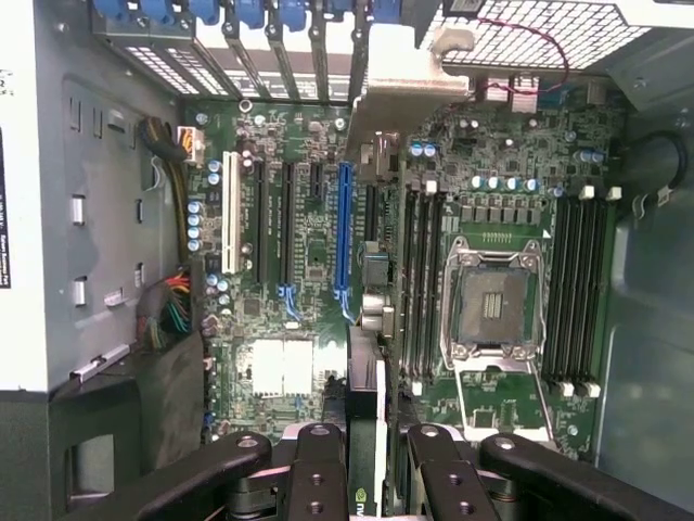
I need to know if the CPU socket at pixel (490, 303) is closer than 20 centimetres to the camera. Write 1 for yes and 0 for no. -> 0
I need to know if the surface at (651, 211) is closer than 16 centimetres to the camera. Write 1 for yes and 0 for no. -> 0
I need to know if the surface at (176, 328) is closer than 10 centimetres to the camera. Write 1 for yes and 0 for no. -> 0
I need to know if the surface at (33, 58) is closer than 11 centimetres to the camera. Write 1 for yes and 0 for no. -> 0
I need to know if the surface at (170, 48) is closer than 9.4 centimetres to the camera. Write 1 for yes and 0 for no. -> 0
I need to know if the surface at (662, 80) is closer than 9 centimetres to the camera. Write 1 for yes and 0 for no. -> 0
